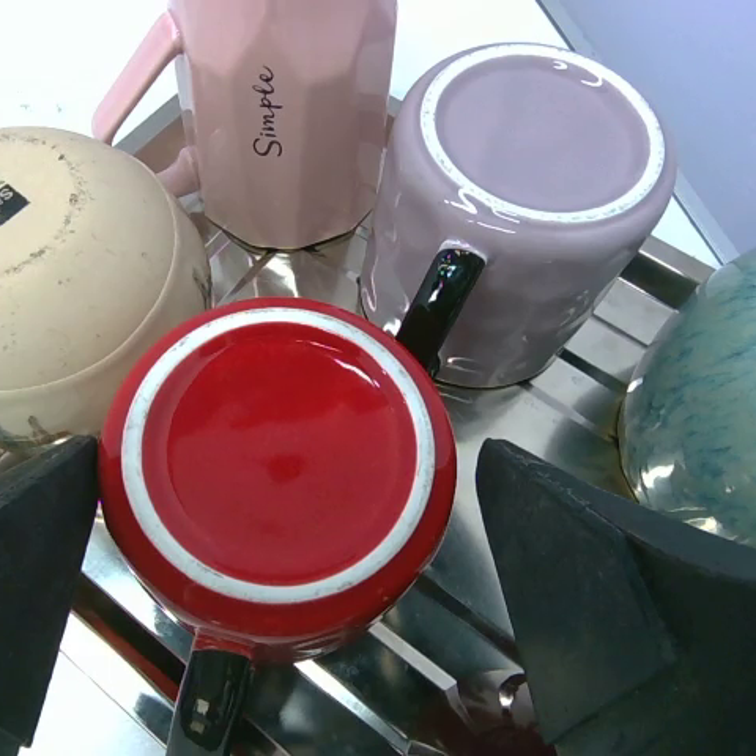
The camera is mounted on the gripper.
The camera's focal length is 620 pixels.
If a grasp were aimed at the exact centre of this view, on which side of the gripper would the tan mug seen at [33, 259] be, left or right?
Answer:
left
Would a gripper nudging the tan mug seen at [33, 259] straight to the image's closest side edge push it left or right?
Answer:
left
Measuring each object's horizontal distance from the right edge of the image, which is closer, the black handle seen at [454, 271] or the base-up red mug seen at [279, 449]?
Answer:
the black handle
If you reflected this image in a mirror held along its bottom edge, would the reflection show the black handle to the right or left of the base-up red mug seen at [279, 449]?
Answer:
right
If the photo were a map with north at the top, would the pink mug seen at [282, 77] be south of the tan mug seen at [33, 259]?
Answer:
no
